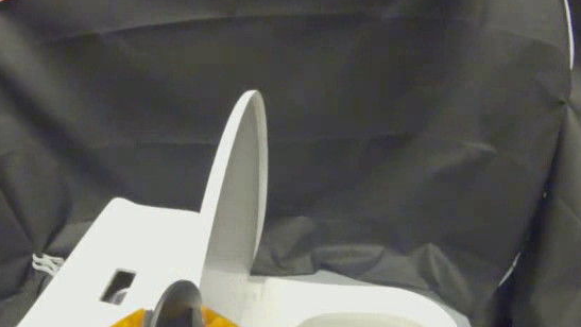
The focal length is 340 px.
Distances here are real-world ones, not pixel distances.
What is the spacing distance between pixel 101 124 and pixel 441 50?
104.0 centimetres

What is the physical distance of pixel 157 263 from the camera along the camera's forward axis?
17.02 inches

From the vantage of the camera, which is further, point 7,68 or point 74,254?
point 7,68

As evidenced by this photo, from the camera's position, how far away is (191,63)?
2.763 ft

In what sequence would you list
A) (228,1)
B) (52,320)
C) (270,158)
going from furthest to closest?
1. (270,158)
2. (228,1)
3. (52,320)

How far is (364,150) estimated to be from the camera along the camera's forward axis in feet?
3.213

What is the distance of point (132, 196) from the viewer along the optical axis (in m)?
1.135

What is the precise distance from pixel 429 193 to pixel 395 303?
21.24 inches

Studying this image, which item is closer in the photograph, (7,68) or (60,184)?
(7,68)

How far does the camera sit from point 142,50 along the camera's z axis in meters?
0.815

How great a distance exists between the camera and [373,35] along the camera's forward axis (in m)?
0.783

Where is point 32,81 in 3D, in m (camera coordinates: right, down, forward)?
(-0.792, -0.325, 0.833)

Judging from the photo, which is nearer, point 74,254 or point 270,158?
point 74,254

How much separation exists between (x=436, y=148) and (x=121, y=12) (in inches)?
38.24

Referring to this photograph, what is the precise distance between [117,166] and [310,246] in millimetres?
769

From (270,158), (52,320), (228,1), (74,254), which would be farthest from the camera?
(270,158)

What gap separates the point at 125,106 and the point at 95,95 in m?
0.112

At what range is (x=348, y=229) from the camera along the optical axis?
1165 mm

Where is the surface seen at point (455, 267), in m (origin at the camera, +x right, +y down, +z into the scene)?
(0.624, 0.391, 1.067)

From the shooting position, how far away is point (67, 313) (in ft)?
1.034

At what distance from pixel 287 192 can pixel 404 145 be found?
1.323 ft

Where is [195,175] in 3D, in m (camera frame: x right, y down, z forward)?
(-0.301, 0.045, 1.065)

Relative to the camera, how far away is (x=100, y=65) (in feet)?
2.749
